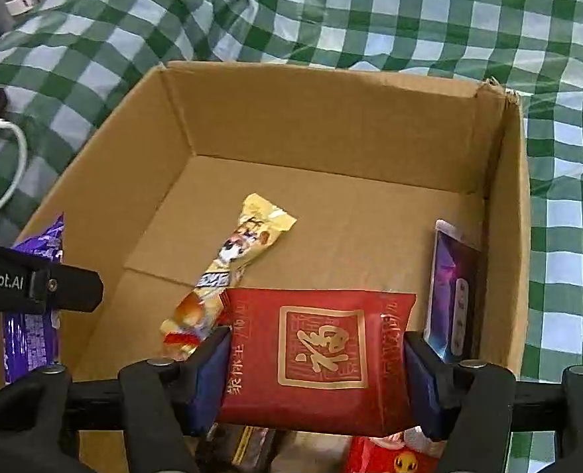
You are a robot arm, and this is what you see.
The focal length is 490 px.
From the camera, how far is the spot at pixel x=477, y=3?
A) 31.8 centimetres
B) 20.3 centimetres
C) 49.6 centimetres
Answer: C
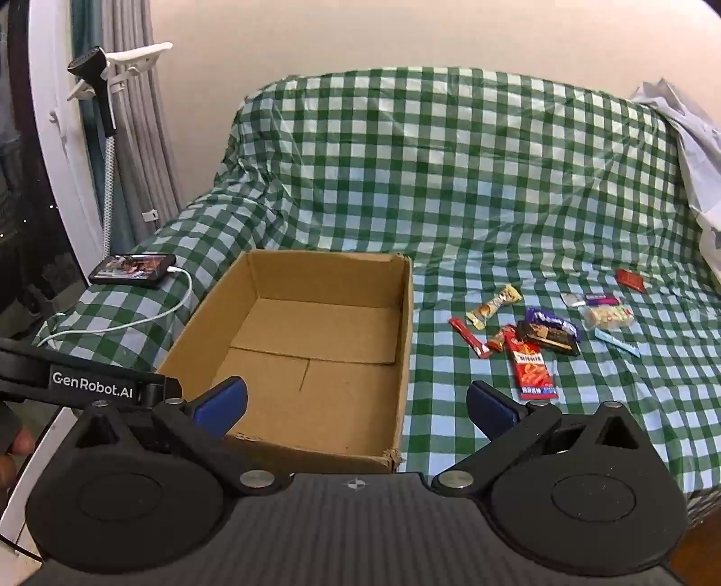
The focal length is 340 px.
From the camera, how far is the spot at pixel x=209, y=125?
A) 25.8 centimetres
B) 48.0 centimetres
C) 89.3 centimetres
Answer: C
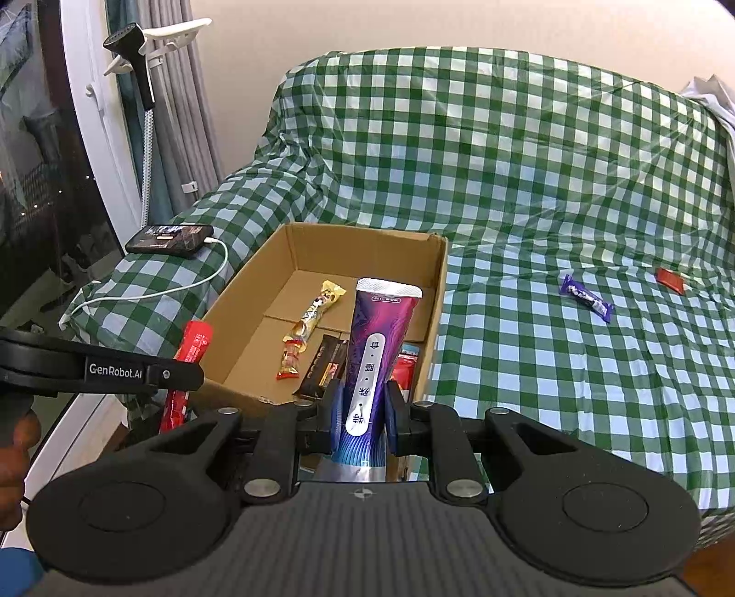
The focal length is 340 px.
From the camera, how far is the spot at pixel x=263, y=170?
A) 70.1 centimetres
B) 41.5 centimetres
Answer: A
